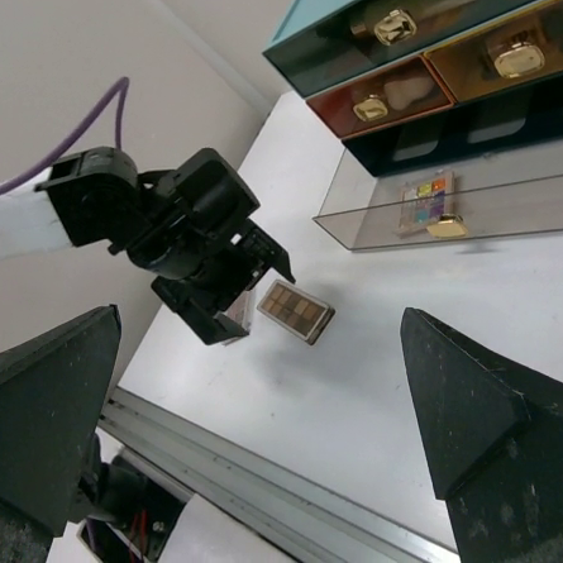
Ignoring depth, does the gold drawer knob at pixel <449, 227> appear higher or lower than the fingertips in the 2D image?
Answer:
The gold drawer knob at pixel <449, 227> is higher in the 2D image.
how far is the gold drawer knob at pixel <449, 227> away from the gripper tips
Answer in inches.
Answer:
14.9 inches from the fingertips.
